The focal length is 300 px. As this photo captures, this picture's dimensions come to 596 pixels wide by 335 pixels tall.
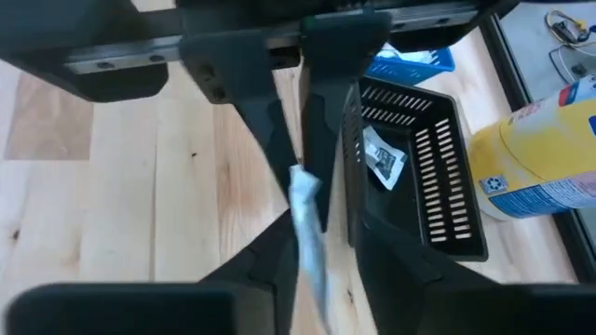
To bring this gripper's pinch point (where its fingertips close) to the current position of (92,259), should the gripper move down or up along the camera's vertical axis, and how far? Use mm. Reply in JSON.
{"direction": "down", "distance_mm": 40}

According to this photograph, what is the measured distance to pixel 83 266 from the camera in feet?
0.623

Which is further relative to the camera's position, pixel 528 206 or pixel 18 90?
pixel 528 206

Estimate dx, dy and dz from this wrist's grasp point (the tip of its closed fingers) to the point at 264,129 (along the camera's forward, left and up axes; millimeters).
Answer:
(-8, 22, 32)

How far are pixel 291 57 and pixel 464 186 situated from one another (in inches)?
8.84

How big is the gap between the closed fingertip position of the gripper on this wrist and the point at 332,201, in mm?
161

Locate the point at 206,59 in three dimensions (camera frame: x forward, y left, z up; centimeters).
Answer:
(9.3, 2.9, 3.4)

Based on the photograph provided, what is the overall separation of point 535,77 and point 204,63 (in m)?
2.874

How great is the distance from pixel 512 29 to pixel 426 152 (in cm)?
283.6

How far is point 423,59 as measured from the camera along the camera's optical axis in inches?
12.23

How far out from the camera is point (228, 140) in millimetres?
254

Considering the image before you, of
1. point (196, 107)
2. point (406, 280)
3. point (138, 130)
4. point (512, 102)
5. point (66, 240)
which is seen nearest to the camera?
point (406, 280)

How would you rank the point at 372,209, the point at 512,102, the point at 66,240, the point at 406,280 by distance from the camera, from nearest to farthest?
the point at 406,280, the point at 66,240, the point at 372,209, the point at 512,102

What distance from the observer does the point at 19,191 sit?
191 millimetres

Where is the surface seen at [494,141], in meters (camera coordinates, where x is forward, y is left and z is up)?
(0.300, -0.197, 0.027)

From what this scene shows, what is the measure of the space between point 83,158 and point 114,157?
0.062 ft

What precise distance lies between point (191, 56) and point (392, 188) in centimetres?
24.4

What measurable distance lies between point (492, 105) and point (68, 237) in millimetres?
479

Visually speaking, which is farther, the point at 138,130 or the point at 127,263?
the point at 138,130

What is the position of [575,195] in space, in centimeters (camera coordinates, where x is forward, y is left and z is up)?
(25.4, -23.5, -2.3)

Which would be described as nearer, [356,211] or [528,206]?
[356,211]

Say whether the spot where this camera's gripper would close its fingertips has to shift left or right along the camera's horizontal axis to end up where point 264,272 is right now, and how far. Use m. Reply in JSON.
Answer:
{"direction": "left", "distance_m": 0.017}

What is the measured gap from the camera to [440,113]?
0.296 meters

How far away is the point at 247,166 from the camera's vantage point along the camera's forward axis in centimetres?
25.2

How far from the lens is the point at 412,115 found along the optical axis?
307mm

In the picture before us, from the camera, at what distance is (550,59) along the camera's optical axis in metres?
2.417

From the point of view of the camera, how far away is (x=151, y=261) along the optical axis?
0.204 meters
